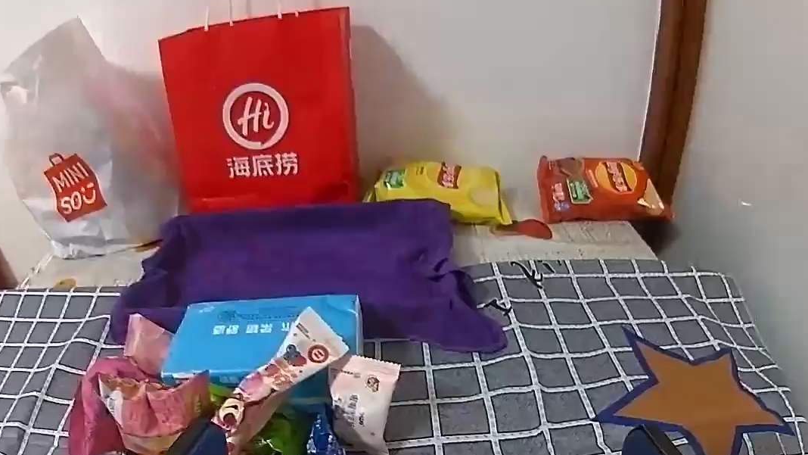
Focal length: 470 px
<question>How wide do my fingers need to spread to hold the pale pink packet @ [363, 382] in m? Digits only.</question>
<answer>0.039</answer>
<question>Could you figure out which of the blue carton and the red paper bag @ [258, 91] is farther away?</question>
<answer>red paper bag</answer>
